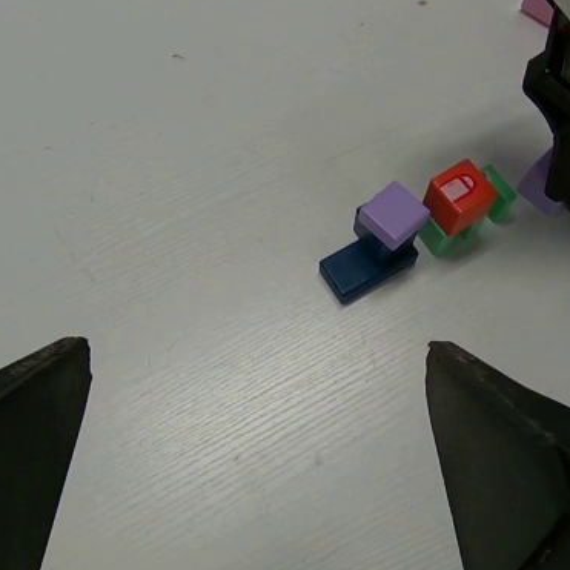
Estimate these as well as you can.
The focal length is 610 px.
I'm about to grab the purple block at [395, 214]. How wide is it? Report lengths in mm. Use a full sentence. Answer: To grasp the purple block at [395, 214], the gripper must open about 33 mm.
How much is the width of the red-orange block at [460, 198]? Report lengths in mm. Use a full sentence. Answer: To grasp the red-orange block at [460, 198], the gripper must open about 38 mm.
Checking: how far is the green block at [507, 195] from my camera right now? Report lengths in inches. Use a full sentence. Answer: The distance from the camera to the green block at [507, 195] is 15.4 in.
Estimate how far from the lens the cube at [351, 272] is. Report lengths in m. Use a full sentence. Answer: The range from the camera to the cube at [351, 272] is 0.390 m.
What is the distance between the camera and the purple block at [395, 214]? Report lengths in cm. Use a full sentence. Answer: In this image, the depth of the purple block at [395, 214] is roughly 35.5 cm.
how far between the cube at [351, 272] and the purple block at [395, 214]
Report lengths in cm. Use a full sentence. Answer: A straight line from the cube at [351, 272] to the purple block at [395, 214] would be 5.3 cm long.
